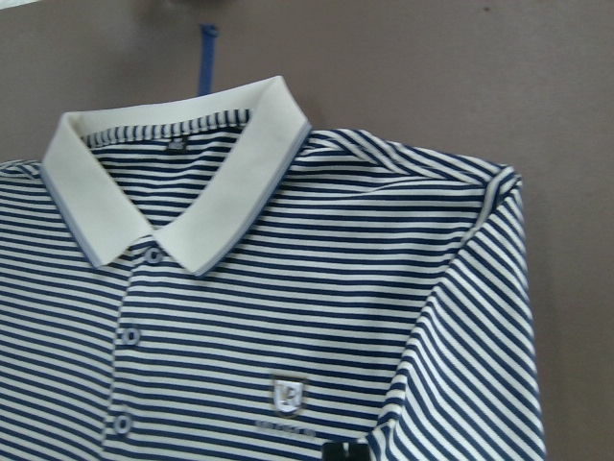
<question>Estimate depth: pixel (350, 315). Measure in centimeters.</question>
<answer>23.8 centimeters</answer>
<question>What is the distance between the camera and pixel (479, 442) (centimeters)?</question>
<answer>18.4 centimeters</answer>
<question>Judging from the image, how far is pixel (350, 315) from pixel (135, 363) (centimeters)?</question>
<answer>12.7 centimeters</answer>
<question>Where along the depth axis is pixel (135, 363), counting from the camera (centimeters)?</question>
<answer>25.6 centimeters</answer>
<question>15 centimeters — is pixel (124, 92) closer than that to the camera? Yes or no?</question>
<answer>no</answer>
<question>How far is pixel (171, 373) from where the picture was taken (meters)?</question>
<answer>0.253 meters</answer>
